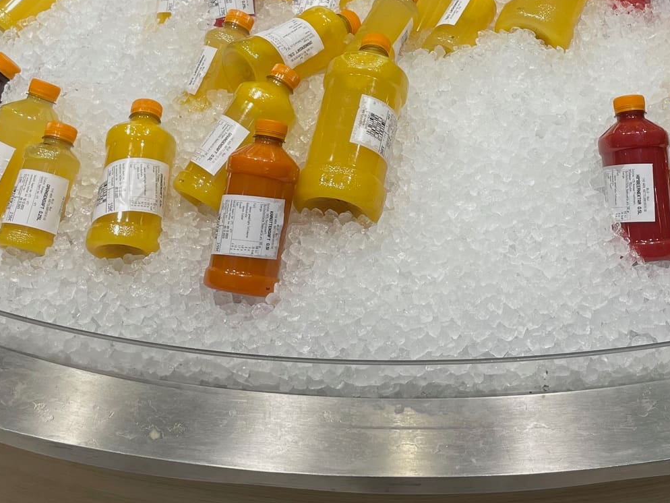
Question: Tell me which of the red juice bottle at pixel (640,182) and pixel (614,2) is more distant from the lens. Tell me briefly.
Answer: Probably pixel (614,2).

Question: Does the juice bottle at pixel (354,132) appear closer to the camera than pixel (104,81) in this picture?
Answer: Yes.

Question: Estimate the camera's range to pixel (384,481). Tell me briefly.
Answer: Roughly 1.21 m from the viewpoint.

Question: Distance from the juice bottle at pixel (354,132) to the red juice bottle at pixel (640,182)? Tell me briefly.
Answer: I get 0.31 m.

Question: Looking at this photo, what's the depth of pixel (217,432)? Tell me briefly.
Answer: Roughly 1.23 m from the viewpoint.

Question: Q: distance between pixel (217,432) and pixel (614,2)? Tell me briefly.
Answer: Somewhere around 0.84 m.

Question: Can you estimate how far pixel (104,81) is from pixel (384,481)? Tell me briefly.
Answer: Around 0.72 m.

